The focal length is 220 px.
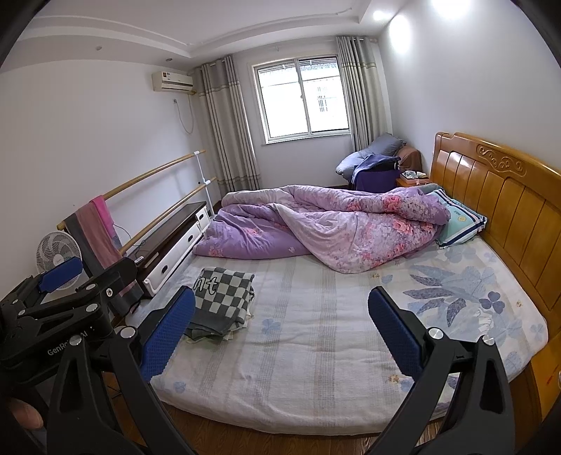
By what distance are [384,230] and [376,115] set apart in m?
2.70

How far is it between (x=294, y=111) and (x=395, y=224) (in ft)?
9.50

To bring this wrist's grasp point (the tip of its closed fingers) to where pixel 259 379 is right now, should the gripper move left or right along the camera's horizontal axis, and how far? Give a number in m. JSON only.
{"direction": "left", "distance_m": 0.070}

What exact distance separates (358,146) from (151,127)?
9.973 feet

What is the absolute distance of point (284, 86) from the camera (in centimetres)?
301.4

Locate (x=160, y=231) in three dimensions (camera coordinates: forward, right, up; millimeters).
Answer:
(2222, -1381, -39)

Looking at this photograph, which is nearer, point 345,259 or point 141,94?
point 345,259

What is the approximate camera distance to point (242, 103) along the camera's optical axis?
3.06 metres

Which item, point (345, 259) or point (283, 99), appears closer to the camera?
point (345, 259)

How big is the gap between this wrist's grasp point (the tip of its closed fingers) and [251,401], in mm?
679

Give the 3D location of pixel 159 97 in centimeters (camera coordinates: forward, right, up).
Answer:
(226.3, -169.3, 183.7)

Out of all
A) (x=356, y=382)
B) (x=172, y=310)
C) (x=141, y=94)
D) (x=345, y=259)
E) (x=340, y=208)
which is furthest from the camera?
(x=141, y=94)

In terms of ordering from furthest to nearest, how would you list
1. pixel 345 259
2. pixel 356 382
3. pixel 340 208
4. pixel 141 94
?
pixel 141 94
pixel 340 208
pixel 345 259
pixel 356 382

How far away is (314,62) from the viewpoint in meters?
2.72

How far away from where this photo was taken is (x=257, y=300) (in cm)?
97.4

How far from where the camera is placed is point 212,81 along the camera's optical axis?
285.5 cm

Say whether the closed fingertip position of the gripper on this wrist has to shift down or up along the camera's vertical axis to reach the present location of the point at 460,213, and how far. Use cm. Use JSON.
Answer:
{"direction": "up", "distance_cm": 13.2}

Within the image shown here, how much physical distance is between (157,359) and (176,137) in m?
3.37

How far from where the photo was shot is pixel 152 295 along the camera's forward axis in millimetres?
1673

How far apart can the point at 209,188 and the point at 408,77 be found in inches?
132.45

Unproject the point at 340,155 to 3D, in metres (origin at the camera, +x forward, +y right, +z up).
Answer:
(3.294, 0.994, 1.178)

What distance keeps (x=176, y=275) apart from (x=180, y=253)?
3.421 ft

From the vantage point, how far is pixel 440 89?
125.1 cm

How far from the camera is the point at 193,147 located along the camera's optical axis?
319.6 cm

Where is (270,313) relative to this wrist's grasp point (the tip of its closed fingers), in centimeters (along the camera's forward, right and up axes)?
(76.1, -4.2, -33.7)

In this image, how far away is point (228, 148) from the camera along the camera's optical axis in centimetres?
345.5

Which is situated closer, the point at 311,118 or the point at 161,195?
the point at 161,195
